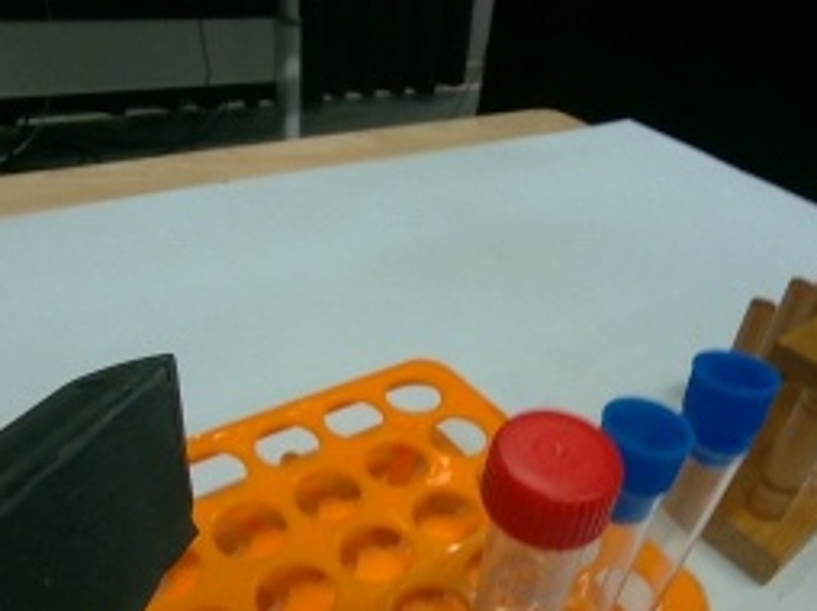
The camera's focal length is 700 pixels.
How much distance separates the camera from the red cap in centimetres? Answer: 10.3
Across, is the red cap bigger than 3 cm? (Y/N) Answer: N
